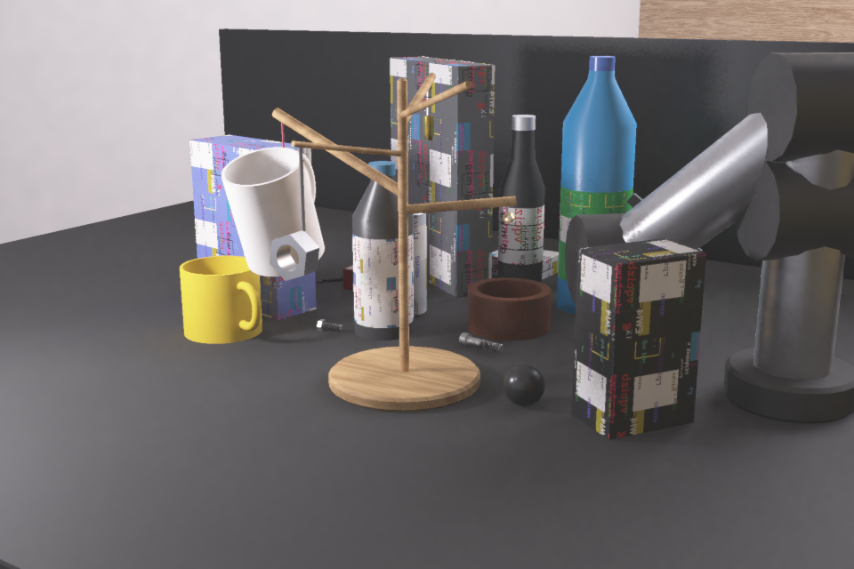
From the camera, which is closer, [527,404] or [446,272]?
[527,404]

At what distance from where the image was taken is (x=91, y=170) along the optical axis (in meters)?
3.38

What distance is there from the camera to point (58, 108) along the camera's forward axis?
10.729 ft

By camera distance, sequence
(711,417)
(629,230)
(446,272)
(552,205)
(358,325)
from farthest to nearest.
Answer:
(552,205) > (446,272) > (358,325) > (629,230) > (711,417)

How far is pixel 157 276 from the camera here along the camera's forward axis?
1449 millimetres

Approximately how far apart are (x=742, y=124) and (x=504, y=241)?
0.46 m

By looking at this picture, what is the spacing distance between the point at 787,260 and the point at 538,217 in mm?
448

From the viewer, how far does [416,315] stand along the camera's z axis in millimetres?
1254

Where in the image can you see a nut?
[284, 256]

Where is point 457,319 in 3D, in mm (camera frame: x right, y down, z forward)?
(38, 43, 1253)

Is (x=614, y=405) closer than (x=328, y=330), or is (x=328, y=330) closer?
(x=614, y=405)

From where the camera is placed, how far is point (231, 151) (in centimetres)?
124.2

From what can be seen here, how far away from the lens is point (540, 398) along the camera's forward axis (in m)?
1.01

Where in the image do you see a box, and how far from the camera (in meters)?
(637,336), 0.897 meters

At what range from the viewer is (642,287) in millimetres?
886

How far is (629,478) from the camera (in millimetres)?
841

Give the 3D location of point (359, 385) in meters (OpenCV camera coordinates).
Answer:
(-0.066, 0.099, 1.005)

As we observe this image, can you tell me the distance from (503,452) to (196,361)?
15.47 inches

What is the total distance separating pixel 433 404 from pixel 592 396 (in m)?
0.15
